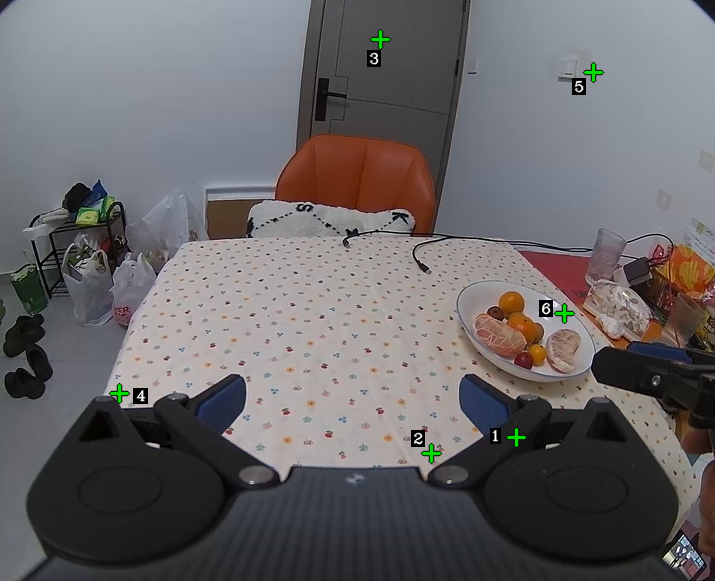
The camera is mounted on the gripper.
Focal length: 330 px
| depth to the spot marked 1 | 73 mm |
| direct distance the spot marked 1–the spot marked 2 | 225 mm |
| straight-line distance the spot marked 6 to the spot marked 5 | 1027 mm |
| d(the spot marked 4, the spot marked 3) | 1866 mm |
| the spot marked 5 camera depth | 739 mm |
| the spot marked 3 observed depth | 1361 mm |
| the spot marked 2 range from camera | 271 mm |
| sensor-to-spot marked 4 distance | 271 mm |
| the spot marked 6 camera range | 435 mm |
